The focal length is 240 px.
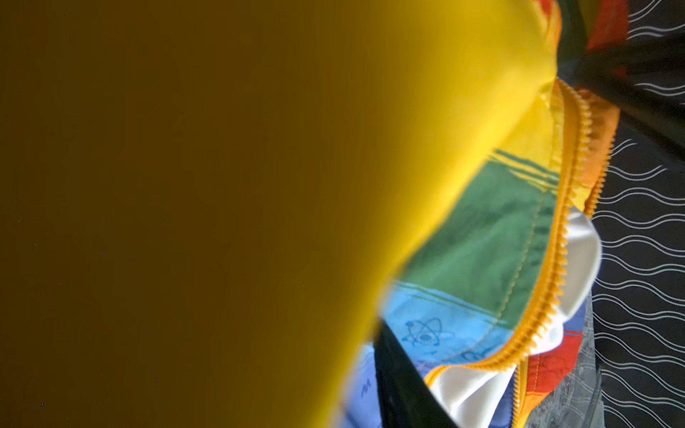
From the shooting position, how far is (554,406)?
33.7cm

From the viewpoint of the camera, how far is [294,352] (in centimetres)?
9.7

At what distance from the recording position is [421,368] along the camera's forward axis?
4.51 inches

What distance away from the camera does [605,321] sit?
49.0 cm

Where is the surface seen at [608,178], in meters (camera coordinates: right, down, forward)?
(0.501, -0.041, 0.441)

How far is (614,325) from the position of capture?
0.480 meters

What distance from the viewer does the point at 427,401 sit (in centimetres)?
6.2

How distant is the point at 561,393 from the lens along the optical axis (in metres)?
0.357

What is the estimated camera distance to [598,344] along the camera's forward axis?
19.96 inches

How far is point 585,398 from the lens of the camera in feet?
1.407
